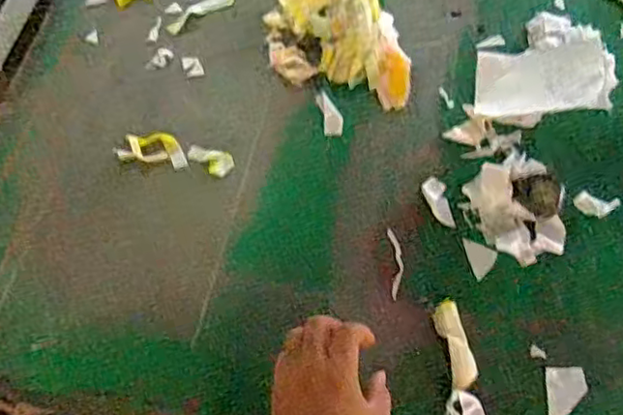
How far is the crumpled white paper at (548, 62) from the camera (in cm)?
79.2
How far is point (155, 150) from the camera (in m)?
0.756
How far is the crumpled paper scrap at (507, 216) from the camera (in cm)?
71.5
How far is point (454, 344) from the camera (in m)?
0.653
